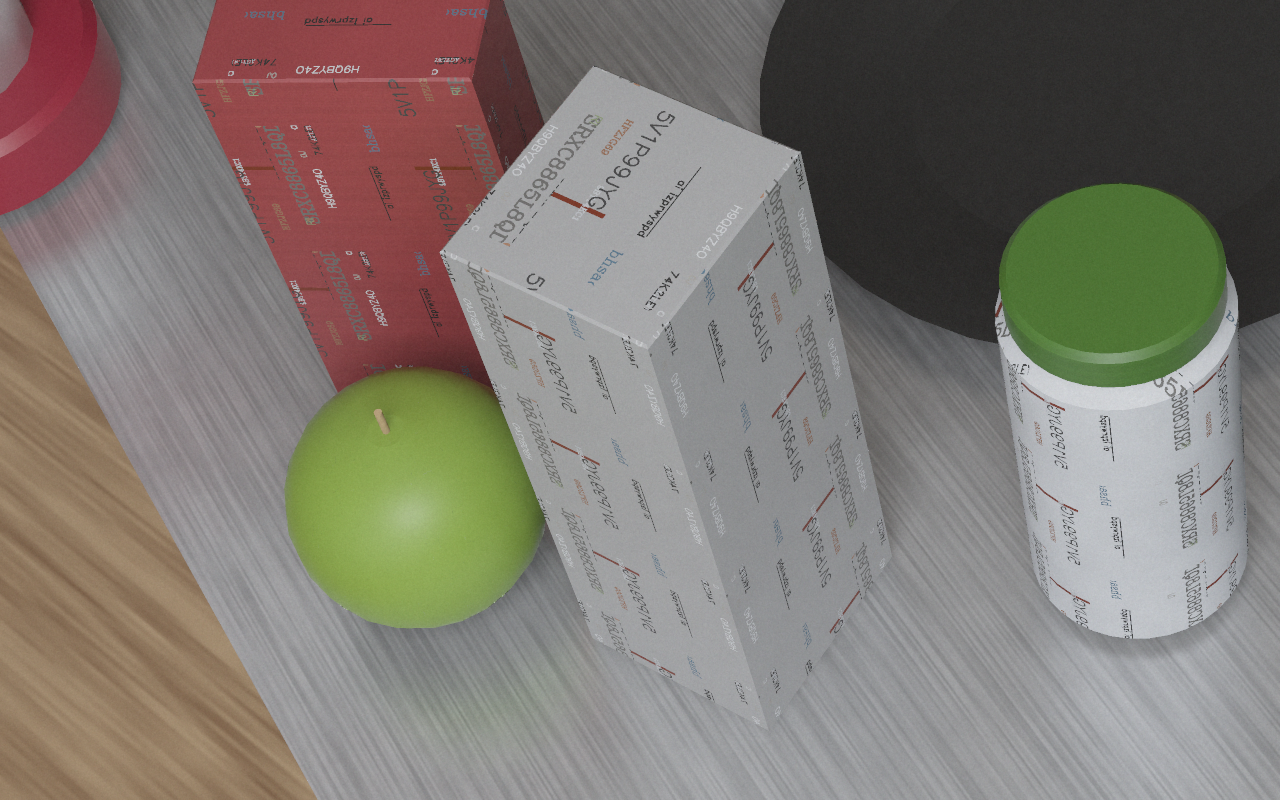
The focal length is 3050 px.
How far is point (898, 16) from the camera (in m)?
1.07
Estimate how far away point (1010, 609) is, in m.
0.94
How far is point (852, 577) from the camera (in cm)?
93.5
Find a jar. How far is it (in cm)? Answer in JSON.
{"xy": [1126, 407], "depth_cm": 81.6}
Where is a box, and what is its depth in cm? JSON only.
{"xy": [369, 159], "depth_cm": 90.3}
